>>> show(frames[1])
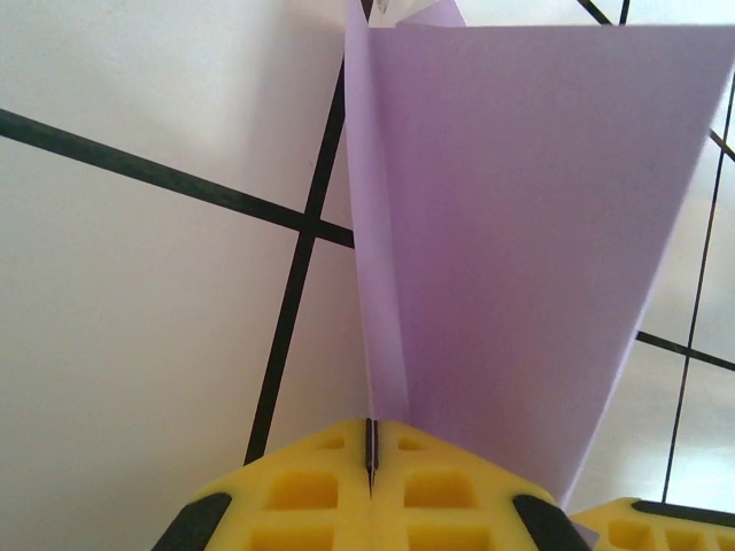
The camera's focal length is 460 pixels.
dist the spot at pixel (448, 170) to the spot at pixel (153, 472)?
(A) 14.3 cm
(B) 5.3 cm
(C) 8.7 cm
C
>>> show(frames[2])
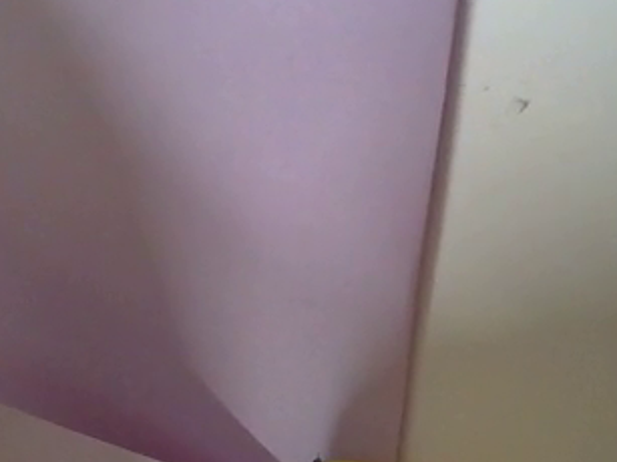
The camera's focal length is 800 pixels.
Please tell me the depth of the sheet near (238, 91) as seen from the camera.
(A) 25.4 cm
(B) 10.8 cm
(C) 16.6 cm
B
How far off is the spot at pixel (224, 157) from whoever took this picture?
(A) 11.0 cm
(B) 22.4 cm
A
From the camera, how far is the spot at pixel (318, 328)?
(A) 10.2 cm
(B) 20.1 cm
A
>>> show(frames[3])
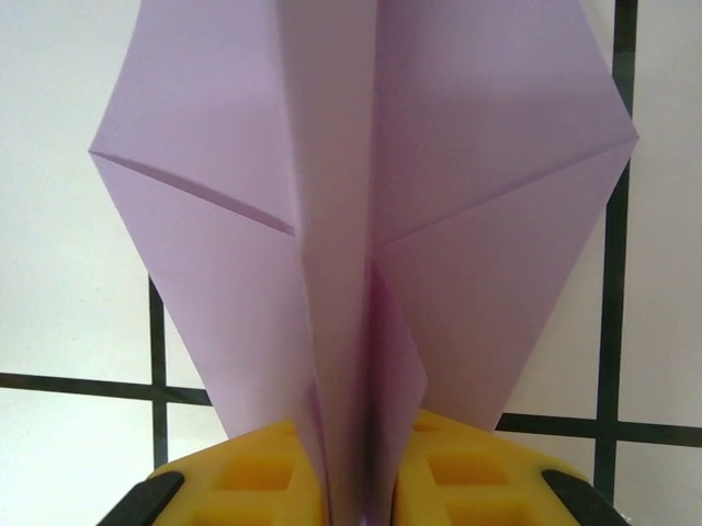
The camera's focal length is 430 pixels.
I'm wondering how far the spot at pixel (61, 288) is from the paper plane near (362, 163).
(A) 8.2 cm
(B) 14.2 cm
A
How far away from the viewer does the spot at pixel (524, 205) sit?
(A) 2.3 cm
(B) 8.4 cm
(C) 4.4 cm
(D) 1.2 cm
B
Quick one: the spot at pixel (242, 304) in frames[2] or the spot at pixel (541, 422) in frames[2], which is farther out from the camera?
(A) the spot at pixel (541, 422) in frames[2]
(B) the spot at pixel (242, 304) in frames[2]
B
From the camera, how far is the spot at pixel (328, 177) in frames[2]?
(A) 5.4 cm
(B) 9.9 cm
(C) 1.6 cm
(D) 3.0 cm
B
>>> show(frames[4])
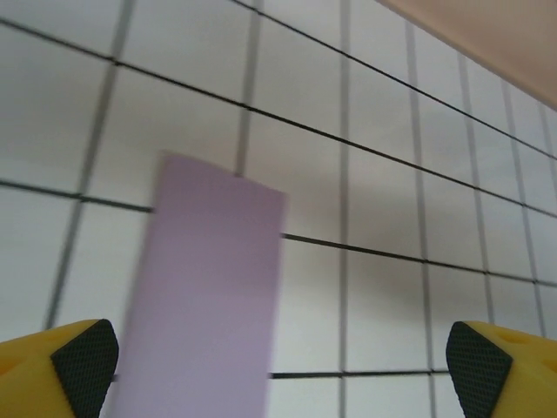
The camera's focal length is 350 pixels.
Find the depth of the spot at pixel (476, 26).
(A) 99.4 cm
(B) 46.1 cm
B
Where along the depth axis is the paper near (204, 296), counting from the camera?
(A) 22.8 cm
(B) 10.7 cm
A
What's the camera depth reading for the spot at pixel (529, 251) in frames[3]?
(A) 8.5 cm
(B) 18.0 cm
A
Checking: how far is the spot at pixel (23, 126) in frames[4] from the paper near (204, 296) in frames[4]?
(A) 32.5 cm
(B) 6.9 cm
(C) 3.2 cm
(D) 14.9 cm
D
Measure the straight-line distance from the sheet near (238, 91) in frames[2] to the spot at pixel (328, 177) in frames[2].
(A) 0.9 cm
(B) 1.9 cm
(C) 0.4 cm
B
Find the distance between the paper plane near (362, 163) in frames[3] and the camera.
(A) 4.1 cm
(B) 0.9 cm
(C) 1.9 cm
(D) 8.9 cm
D
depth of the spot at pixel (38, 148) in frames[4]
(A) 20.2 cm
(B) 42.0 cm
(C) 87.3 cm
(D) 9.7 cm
A
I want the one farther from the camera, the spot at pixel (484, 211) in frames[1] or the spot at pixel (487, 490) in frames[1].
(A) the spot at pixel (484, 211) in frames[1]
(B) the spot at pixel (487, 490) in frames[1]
A
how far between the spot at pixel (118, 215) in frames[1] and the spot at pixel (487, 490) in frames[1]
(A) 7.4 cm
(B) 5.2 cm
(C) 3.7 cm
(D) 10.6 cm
A
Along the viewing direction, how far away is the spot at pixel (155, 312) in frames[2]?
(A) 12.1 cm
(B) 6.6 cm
A
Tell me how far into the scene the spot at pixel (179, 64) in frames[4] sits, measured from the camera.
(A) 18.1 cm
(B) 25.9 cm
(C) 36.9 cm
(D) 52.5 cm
B
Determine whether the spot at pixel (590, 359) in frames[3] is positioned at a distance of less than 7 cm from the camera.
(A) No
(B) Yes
A
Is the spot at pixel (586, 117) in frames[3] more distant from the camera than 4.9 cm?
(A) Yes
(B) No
A
